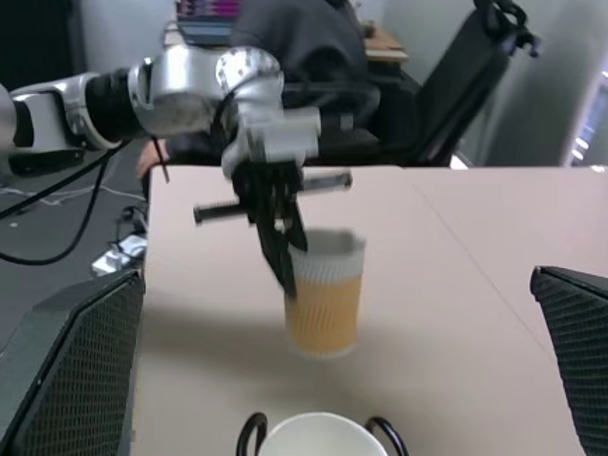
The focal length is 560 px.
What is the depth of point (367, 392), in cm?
45.5
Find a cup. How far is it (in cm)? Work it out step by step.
Position in the image: (324, 298)
Edge pixels: (317, 356), (329, 229)
Span in the image = sqrt((329 - 317)^2 + (356 - 229)^2) = 128 px
Physical span ≈ 10.4 cm
Distance = focal length * physical span / span in the image = 560 * 10.4 / 128 = 45.5 cm
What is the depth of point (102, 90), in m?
0.442
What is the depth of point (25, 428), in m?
0.061
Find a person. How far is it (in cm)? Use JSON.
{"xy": [290, 13], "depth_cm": 122.1}
